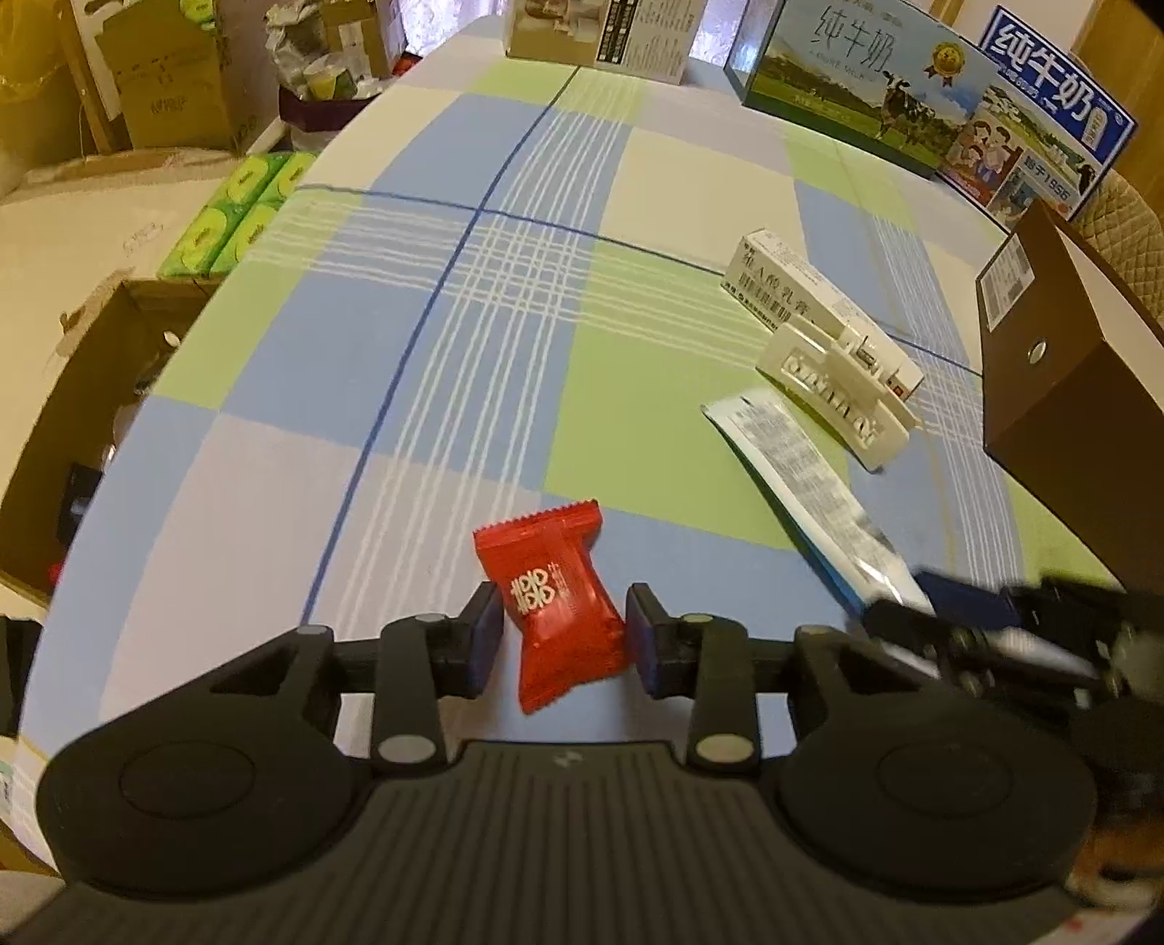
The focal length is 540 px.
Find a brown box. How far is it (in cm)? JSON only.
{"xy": [191, 86], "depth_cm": 62.0}
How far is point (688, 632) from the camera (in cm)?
10.4
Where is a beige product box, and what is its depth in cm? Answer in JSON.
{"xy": [773, 283], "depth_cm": 27.3}
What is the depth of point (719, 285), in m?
0.30
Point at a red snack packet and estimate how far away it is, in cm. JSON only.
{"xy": [564, 611], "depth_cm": 16.6}
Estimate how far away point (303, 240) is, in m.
0.26
